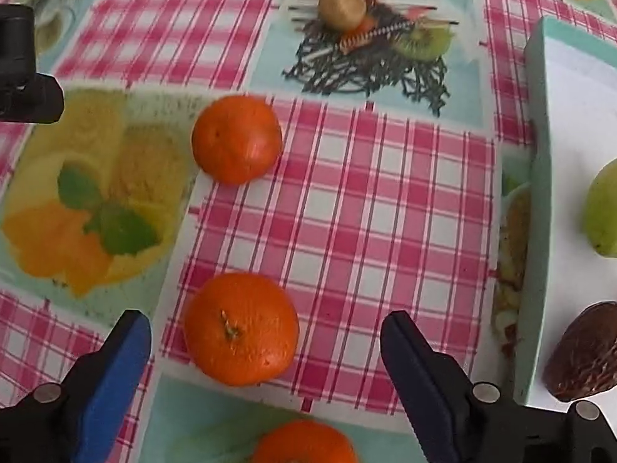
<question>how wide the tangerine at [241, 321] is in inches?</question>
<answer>1.5</answer>
